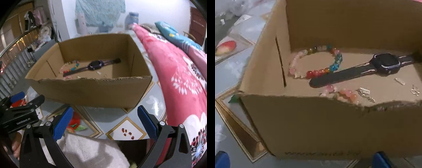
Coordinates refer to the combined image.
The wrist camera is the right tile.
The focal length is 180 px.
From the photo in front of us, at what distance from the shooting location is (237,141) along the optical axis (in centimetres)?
19.0

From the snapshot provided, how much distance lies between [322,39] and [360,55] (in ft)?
0.24

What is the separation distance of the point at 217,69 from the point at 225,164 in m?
0.25

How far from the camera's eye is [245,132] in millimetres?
199

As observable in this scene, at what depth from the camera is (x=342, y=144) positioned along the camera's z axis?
0.14m

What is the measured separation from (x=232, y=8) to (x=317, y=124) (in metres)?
1.79

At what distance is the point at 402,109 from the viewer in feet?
0.33

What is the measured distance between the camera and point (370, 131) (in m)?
0.12

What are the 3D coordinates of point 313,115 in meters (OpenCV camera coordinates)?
(-0.003, 0.019, 0.107)

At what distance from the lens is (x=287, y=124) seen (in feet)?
0.38

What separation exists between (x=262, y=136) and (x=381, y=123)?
9.5 centimetres

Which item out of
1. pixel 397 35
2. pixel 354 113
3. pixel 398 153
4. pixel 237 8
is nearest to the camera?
pixel 354 113

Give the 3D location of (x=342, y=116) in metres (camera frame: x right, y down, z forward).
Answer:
(0.015, 0.020, 0.107)

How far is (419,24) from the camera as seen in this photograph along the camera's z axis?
11.24 inches

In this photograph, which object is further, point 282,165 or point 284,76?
point 284,76

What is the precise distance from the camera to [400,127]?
4.64 inches

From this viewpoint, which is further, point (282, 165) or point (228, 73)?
point (228, 73)
